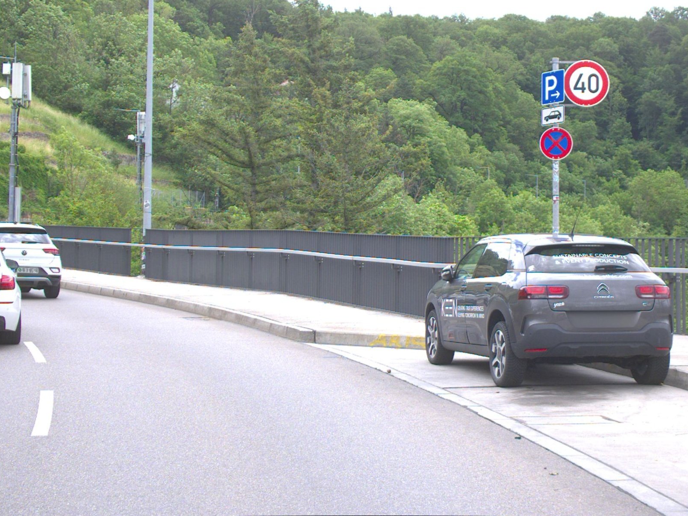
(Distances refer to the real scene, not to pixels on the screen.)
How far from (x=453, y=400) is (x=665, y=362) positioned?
7.74 ft

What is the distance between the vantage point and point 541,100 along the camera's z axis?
18687 millimetres

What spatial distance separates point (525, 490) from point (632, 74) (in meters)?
10.8

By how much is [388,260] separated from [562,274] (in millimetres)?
11310

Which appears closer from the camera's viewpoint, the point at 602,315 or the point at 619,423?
the point at 619,423

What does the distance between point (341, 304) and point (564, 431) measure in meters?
15.4

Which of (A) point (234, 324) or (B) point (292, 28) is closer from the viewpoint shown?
(A) point (234, 324)

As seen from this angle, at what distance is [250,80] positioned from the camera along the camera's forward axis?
53812 mm

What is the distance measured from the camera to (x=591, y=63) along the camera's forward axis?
18.7 metres

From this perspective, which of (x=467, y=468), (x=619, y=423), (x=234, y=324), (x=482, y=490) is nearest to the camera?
(x=482, y=490)

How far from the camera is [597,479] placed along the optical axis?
8.99 m

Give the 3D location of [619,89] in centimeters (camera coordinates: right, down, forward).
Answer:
(351, -214, 1872)

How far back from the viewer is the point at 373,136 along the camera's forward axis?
40845mm

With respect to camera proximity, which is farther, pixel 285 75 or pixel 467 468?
pixel 285 75

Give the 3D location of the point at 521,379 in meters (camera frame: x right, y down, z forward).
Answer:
(1.70, 1.16, 14.09)

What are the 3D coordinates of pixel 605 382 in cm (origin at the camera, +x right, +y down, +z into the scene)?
(268, 126, 1507)

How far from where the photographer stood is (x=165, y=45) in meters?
39.7

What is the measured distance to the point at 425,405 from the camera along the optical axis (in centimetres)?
1293

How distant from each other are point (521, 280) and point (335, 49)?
1319 inches

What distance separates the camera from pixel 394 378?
606 inches

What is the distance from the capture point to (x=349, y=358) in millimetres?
17610

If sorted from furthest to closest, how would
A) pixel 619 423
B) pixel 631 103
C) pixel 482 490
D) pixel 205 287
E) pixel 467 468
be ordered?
pixel 205 287 → pixel 631 103 → pixel 619 423 → pixel 467 468 → pixel 482 490

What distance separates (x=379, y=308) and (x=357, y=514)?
17419mm
